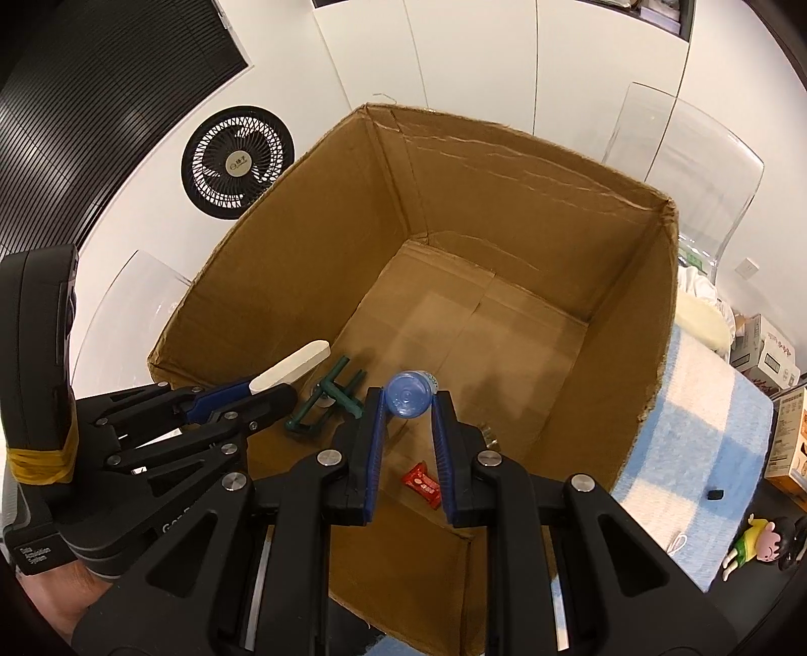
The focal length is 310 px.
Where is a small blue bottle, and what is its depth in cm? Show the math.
Pixel: (410, 392)
Edges: (385, 395), (434, 395)
Apparent span = 434 - 385 = 49 px
Real span: about 2.0 cm
Depth = focal length * real span / apparent span = 310 * 2.0 / 49 = 12.7 cm
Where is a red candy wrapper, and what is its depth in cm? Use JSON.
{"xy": [418, 479], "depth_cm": 28.5}
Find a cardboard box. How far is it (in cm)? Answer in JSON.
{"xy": [474, 254], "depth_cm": 36.0}
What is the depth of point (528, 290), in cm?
34.4
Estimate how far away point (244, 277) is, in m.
0.227
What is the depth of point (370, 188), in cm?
30.2
